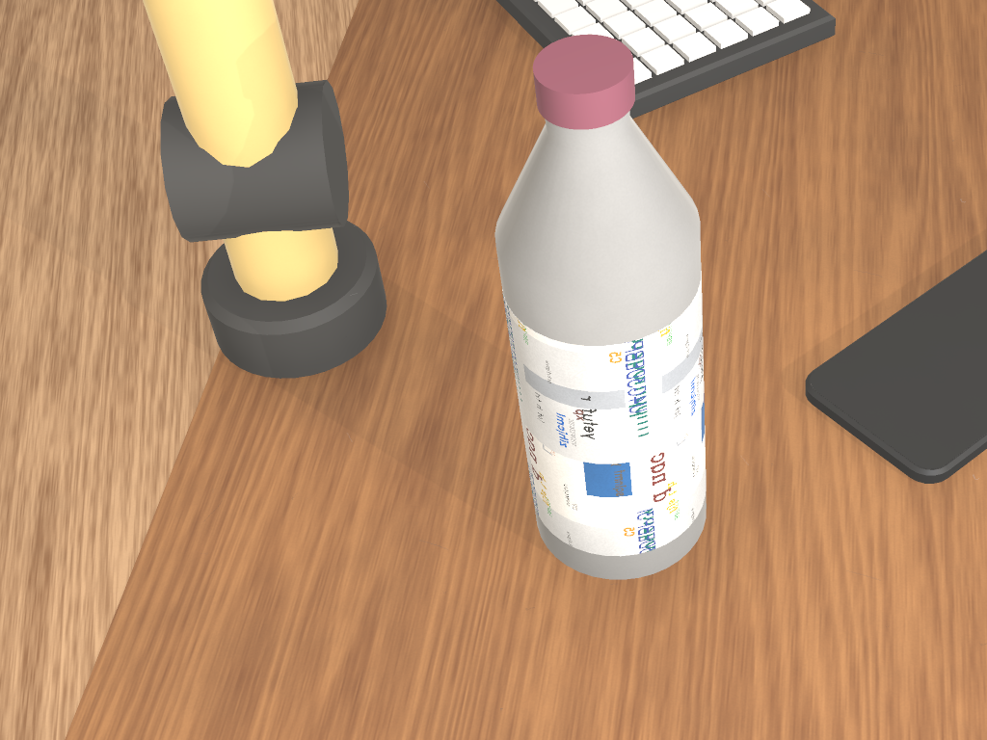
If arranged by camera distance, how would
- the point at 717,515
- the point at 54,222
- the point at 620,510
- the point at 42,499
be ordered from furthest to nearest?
the point at 54,222
the point at 42,499
the point at 717,515
the point at 620,510

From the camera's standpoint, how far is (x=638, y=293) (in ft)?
1.618

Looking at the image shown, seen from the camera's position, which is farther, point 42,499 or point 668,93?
point 668,93

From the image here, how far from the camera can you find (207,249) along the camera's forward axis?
2.496ft

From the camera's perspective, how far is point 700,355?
543 mm

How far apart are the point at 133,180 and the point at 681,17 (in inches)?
11.64

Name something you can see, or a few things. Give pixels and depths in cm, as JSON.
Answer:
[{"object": "bottle", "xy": [605, 323], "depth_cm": 50.0}]

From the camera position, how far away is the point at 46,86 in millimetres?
872

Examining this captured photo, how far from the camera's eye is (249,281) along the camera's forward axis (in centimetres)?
67.4

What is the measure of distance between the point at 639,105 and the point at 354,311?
0.665ft

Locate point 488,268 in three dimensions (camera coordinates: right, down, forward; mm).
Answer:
(-2, -47, 728)

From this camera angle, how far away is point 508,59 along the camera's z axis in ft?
2.757

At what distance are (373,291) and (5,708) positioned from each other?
0.753 ft

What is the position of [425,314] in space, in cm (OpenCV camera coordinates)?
(-3.1, -2.5, 71.1)

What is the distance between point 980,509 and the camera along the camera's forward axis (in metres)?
0.603

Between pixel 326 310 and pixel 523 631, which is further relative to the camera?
pixel 326 310

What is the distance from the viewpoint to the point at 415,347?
698mm

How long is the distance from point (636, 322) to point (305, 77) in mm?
405
